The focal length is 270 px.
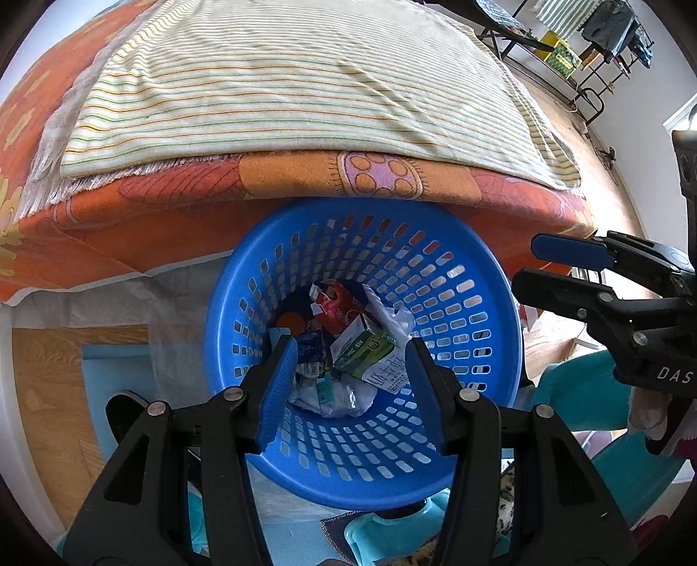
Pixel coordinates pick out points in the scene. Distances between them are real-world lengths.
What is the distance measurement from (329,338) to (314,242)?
0.470ft

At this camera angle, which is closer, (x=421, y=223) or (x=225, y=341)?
(x=225, y=341)

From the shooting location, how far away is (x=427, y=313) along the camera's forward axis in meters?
0.321

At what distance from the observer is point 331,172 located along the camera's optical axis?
5.44 inches

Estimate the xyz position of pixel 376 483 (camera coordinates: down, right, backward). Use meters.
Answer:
(0.157, 0.020, -0.156)

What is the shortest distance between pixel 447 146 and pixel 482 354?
191 millimetres

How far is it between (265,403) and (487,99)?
32.8cm

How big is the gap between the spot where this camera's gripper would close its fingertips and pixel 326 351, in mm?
216

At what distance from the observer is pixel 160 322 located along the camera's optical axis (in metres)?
0.348

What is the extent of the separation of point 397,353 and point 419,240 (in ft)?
0.440

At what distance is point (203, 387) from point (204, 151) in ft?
1.169

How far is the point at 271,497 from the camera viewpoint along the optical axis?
11.86 inches

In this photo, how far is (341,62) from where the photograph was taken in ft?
0.542

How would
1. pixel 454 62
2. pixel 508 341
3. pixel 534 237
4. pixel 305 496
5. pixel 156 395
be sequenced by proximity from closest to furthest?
pixel 305 496 < pixel 534 237 < pixel 508 341 < pixel 454 62 < pixel 156 395

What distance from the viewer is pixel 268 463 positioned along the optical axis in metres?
0.128

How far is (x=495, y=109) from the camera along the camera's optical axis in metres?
0.218

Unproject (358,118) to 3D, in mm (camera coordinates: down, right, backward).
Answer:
(-101, 6, -152)

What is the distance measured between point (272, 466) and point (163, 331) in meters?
0.332

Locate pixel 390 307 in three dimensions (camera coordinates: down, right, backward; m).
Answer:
(0.048, 0.059, -0.390)

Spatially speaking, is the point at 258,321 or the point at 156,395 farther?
the point at 156,395

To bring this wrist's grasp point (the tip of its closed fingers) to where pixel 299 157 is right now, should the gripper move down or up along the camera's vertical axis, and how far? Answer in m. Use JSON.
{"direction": "up", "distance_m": 0.099}

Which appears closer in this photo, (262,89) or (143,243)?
(262,89)

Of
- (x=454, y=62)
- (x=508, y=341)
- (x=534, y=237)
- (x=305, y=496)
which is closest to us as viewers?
(x=305, y=496)

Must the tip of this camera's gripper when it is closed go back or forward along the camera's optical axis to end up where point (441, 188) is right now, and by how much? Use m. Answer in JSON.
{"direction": "forward", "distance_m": 0.031}

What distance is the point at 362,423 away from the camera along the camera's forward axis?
31.4cm

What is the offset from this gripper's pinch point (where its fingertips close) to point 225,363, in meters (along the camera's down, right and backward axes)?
(0.020, -0.077, -0.017)

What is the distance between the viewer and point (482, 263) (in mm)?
224
